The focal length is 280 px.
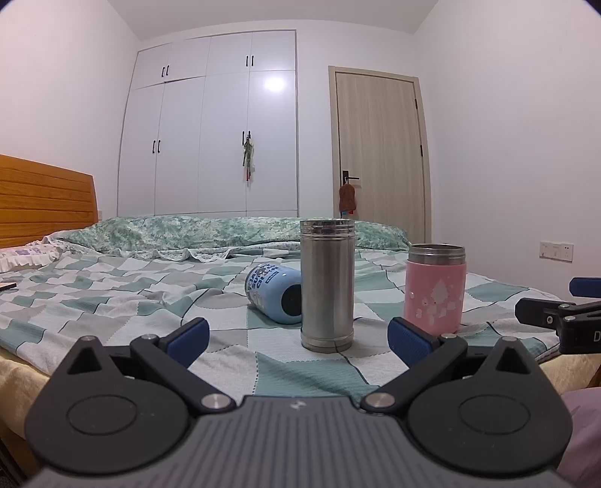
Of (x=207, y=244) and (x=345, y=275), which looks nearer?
(x=345, y=275)

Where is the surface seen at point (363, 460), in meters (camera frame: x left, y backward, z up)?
(-0.012, -0.042, -0.041)

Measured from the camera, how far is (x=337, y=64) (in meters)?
2.143

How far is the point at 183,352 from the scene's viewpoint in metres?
0.108

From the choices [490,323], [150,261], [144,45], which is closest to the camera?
[490,323]

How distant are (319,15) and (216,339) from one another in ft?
9.773

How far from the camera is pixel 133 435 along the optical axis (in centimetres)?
4.2

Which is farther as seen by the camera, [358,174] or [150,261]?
[358,174]

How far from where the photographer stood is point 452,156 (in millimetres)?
1909

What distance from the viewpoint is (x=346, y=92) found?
2168mm

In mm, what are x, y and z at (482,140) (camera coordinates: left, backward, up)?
(-1238, -1514, 750)

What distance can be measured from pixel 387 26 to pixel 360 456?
3215mm

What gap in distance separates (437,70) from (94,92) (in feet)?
9.612

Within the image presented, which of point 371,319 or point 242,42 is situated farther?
point 242,42

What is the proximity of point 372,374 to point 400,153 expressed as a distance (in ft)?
7.749

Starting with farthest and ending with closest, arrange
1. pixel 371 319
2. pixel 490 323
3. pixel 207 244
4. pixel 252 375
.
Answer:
1. pixel 207 244
2. pixel 371 319
3. pixel 490 323
4. pixel 252 375

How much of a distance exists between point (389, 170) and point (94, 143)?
2507 mm

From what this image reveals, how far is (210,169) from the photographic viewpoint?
2166mm

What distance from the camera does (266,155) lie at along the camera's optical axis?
2180 mm

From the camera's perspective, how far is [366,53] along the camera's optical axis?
2144 mm

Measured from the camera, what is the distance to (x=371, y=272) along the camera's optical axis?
0.689 m

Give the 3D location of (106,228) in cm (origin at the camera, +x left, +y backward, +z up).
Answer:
(97.5, -116.4, 11.1)

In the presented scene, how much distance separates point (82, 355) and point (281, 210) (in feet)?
7.159
